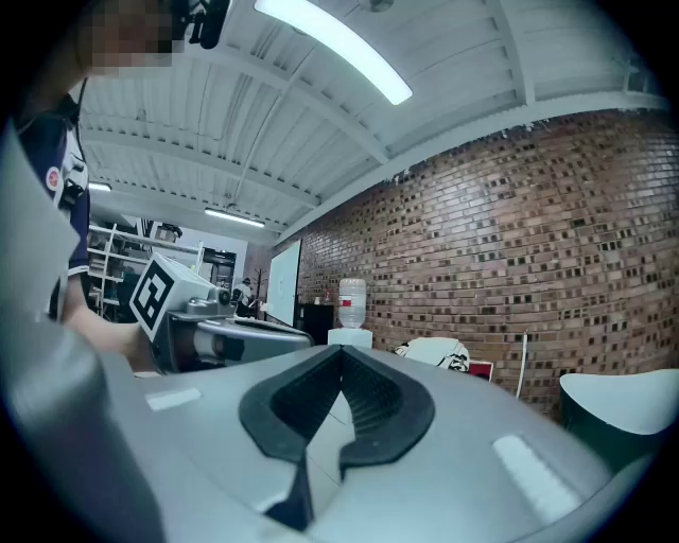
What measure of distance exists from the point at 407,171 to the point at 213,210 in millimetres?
2967

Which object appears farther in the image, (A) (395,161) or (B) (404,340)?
(A) (395,161)

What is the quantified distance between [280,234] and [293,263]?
281.9cm

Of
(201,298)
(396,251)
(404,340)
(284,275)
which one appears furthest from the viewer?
(284,275)

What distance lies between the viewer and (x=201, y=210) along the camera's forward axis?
2722mm

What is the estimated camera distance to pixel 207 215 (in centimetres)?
299.3

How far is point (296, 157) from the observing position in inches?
72.75

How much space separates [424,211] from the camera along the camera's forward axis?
1.264m

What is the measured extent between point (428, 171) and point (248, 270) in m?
4.427

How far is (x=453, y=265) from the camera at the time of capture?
1.045 metres

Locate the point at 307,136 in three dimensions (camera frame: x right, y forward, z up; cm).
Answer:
(-43.5, 153.1, 155.4)

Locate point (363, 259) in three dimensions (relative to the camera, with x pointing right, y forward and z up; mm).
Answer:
(205, 1720, 108)

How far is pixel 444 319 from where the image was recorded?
1033mm

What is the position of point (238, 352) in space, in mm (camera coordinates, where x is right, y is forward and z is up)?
(-91, 114, -72)

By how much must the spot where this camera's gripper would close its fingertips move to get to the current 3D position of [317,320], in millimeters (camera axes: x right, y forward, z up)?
(-288, 1611, -519)

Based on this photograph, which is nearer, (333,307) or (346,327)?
(346,327)

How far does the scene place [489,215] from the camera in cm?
87.1

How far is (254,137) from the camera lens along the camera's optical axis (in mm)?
1459

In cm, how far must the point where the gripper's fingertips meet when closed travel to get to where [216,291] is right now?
15.3

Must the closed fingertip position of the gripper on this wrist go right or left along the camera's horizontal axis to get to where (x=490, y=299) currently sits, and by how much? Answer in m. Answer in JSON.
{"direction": "right", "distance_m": 0.959}

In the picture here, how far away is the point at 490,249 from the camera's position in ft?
2.815

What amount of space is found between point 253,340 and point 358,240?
1.769 metres

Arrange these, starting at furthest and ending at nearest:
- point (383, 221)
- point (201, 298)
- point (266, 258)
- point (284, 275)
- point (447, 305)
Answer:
point (266, 258), point (284, 275), point (383, 221), point (447, 305), point (201, 298)

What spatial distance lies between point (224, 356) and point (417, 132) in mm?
2198

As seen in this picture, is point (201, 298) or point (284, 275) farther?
point (284, 275)

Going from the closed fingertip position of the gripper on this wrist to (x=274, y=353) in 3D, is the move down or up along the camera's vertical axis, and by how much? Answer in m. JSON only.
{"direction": "down", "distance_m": 0.021}

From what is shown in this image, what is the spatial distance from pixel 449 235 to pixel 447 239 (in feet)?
0.097
